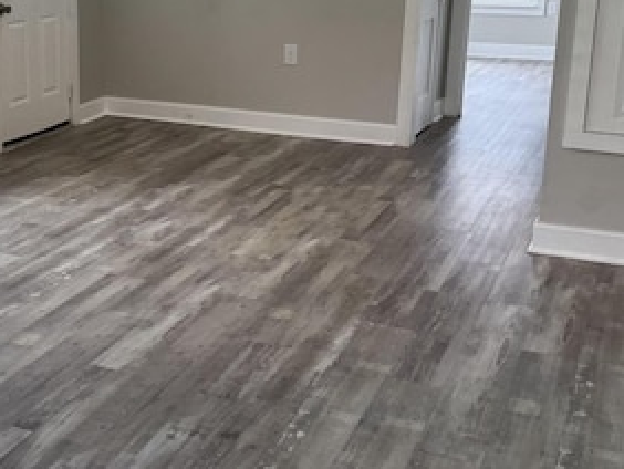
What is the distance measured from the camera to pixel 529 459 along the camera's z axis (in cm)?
274

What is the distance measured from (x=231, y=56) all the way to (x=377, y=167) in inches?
55.2

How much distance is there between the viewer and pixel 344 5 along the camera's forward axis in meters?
6.03

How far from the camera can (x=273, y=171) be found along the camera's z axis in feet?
18.1

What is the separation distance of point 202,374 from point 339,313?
723 mm

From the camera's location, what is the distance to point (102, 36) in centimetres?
661

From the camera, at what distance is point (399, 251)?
170 inches

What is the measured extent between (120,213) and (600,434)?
2.51 meters

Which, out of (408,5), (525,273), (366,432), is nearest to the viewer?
(366,432)

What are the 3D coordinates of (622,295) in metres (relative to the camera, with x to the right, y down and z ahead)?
(1.17, 0.22, 3.93)

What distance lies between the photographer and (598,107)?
407cm

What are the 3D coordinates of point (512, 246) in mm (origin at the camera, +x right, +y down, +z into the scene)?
(867, 44, 4419)

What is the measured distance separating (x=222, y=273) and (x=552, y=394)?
1.40 metres

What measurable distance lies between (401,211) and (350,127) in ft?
4.93

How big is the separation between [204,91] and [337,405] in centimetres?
397

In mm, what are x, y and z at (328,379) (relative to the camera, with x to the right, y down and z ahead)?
(44, 452, 3103)

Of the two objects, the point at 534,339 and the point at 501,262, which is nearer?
the point at 534,339

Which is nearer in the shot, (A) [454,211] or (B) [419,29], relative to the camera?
(A) [454,211]

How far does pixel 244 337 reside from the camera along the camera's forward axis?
3359 millimetres

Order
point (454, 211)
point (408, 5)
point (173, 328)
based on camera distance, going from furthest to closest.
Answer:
point (408, 5) > point (454, 211) > point (173, 328)

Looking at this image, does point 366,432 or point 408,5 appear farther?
point 408,5

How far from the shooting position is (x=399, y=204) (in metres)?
4.99

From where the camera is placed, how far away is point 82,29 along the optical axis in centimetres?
638
